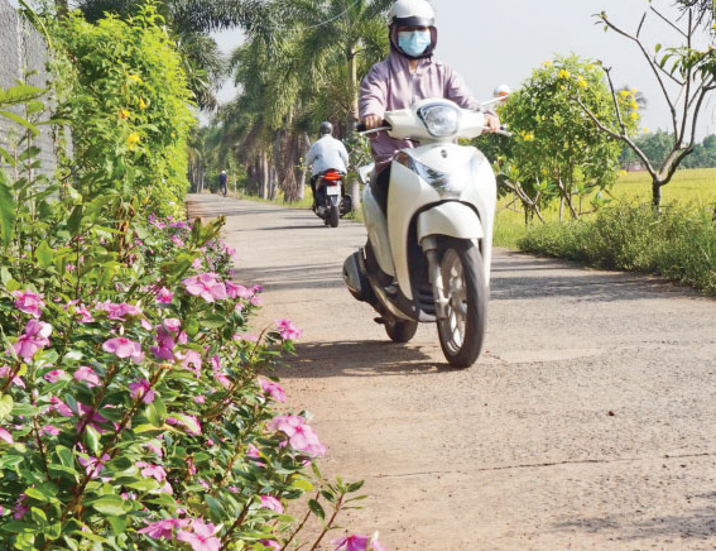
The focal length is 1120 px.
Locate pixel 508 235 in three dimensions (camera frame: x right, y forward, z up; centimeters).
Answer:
(209, 1552, 55)

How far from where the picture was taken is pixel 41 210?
4.09 metres

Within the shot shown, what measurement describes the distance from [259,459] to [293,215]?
2520cm

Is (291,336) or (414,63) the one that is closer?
(291,336)

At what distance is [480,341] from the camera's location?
564 centimetres

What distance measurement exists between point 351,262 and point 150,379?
4.76m

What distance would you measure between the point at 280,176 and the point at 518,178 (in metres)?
57.1

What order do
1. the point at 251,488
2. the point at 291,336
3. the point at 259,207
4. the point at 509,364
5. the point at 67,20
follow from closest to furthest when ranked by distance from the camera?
the point at 251,488
the point at 291,336
the point at 509,364
the point at 67,20
the point at 259,207

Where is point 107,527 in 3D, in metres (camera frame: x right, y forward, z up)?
(-0.46, 2.11, -0.46)

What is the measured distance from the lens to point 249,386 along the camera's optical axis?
3307mm

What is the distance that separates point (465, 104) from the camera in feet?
21.0

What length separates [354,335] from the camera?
23.7 feet

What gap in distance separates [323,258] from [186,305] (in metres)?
10.4

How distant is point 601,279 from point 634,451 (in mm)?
5991

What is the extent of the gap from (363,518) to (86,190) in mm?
3612

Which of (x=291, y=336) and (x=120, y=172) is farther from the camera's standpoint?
(x=120, y=172)

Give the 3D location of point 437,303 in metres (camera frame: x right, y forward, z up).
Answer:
(0.41, 5.83, -0.15)

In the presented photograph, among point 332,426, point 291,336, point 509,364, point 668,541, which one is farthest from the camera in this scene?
point 509,364

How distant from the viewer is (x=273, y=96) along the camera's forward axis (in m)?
52.1

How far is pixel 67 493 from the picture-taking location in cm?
193

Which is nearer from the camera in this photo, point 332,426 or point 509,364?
point 332,426

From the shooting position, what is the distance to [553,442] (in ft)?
13.9

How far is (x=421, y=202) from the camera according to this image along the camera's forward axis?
577cm
